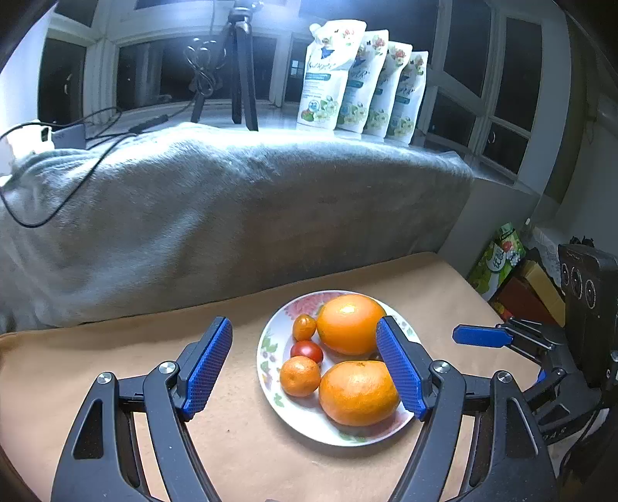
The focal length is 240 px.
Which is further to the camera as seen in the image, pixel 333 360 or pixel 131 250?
pixel 333 360

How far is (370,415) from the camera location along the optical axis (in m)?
0.147

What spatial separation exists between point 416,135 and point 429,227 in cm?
112.6

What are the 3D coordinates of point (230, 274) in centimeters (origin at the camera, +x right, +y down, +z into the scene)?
(-7.6, 1.8, 23.6)

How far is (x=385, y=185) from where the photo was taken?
269mm

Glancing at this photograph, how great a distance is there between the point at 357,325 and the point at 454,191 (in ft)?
0.963

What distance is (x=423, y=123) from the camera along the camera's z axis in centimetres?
110.9

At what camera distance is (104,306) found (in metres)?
0.178

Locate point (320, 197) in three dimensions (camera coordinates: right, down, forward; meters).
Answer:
(0.017, -0.061, 0.238)

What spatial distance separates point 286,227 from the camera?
240 mm

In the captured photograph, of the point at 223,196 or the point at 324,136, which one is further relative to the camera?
the point at 324,136

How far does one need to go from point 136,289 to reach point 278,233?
0.155m

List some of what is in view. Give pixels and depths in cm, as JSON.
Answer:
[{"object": "grey blanket-covered backrest", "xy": [231, 216], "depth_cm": 20.0}, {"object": "flowered white plate", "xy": [267, 347], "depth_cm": 21.7}, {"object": "tripod", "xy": [241, 69], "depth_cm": 21.5}]

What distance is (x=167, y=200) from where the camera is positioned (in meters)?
0.172

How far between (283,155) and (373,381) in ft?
0.666

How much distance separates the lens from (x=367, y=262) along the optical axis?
35.4cm

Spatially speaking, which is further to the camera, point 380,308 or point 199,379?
point 380,308

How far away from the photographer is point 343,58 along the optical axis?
0.290 meters
